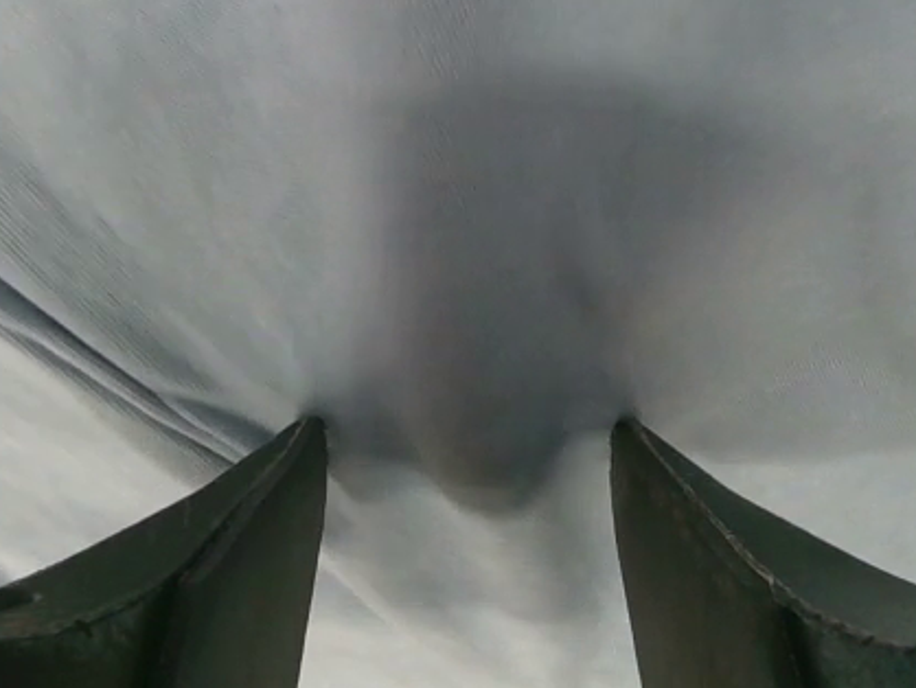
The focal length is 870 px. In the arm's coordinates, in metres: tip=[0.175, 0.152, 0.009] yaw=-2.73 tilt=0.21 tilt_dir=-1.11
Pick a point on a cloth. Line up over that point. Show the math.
Cloth: at (470, 128)
Going straight down, the gripper lands at: (467, 441)
Offset right in the picture ≈ 0.000 m
Offset up in the picture ≈ 0.060 m
Picture right, in the arm's axes = (cos(yaw), sin(yaw)) = (cos(-2.73), sin(-2.73)) = (-0.916, -0.400)
Picture up, in the arm's axes = (-sin(yaw), cos(yaw)) = (0.400, -0.916)
Move = offset right × picture right + offset up × picture up = 0.000 × (-0.916, -0.400) + 0.060 × (0.400, -0.916) = (0.024, -0.055) m
Target = tip + move = (0.175, 0.152) + (0.024, -0.055) = (0.199, 0.097) m
Distance to move = √(0.024² + (-0.055)²) = 0.060 m
Already lined up (within 0.02 m)? 0.060 ≥ 0.02, so no
